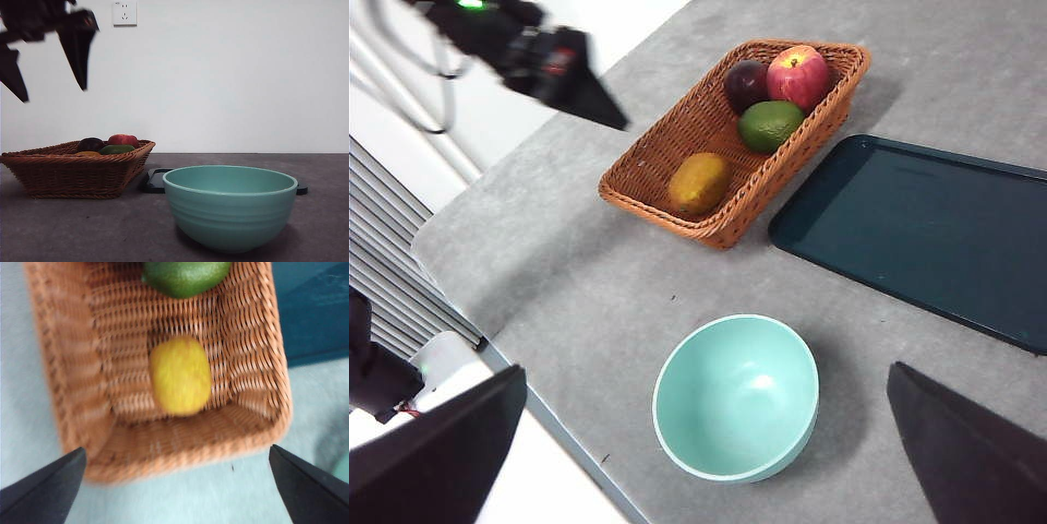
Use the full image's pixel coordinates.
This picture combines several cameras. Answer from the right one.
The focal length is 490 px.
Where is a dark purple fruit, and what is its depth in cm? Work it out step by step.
Location: (747, 83)
Opposite edges: (724, 88), (766, 87)
Size in the image = sqrt((766 - 724)^2 + (88 - 87)^2) = 42 px
Actual size ≈ 5.1 cm
Depth = focal length * actual size / size in the image = 490 * 5.1 / 42 = 59.5 cm
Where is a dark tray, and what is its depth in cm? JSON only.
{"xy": [927, 234], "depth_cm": 42.1}
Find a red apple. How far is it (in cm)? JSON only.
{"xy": [798, 76], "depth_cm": 51.7}
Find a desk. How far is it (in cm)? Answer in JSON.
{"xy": [568, 274], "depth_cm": 56.6}
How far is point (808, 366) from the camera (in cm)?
33.8
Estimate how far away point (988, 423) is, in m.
0.090
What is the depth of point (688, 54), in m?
0.806
